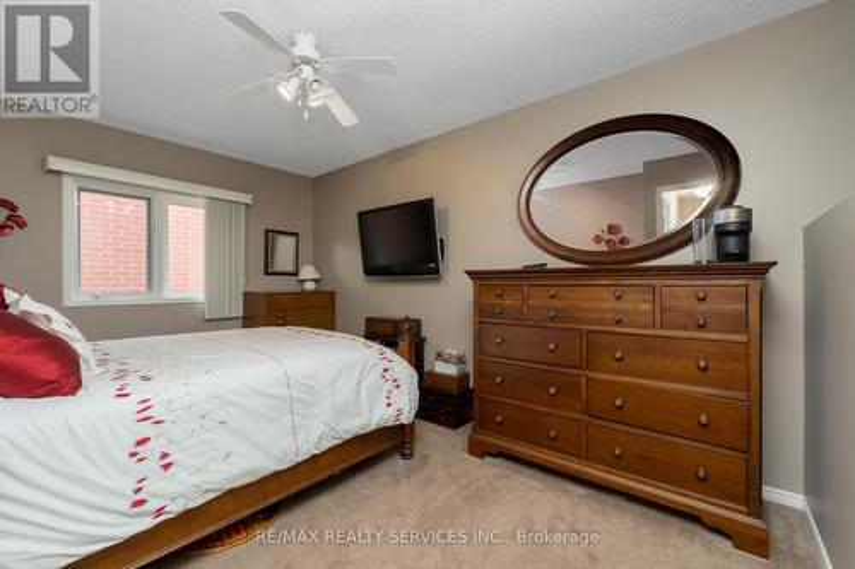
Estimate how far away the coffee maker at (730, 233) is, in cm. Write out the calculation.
Edges: (732, 205), (732, 261)
Actual size ≈ 27.8 cm
Apparent size = 261 − 205 = 56 px
Focal length ≈ 360 px
Depth = focal length × actual size / apparent size = 360 × 27.8 / 56 = 178.7 cm
